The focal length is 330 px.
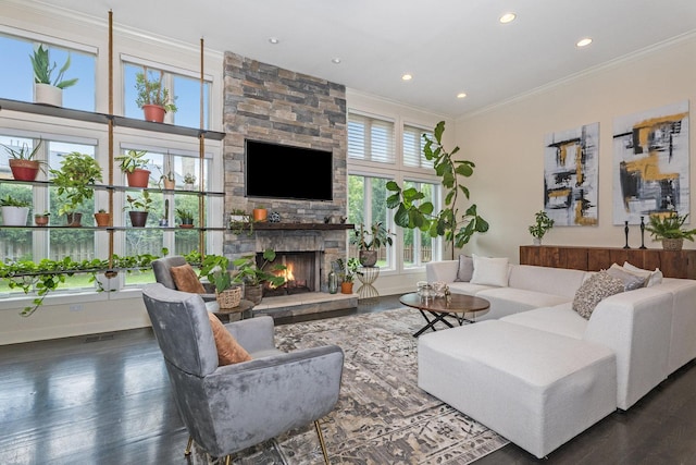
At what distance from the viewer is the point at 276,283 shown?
353 centimetres

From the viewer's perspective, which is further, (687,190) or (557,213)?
(557,213)

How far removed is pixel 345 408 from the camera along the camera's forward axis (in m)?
2.29

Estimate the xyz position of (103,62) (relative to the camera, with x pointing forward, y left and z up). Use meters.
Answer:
(4.00, 3.00, 2.09)

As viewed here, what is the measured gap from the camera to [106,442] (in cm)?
193

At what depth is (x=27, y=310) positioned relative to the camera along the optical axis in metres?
3.58

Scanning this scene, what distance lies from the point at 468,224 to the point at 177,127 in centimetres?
547

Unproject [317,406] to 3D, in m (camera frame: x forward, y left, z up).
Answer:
(1.60, 0.15, -0.85)

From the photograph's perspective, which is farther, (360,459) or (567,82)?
(567,82)

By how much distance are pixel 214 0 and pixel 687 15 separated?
17.7ft

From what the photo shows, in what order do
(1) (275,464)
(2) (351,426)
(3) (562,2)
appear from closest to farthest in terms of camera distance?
(1) (275,464)
(2) (351,426)
(3) (562,2)

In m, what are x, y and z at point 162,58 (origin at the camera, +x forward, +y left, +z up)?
(4.38, 2.50, 2.34)

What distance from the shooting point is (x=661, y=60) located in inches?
172

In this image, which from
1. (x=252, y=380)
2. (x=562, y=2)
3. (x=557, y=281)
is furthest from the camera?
(x=557, y=281)

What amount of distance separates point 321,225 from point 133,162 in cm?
263

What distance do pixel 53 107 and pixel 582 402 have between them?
5.26 metres

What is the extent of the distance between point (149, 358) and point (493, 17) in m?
5.27

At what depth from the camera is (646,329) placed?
2307 millimetres

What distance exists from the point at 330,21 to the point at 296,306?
3.80 meters

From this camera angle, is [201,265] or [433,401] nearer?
[433,401]

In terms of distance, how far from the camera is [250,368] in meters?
1.43

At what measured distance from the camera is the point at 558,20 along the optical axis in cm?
382

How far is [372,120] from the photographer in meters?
6.34
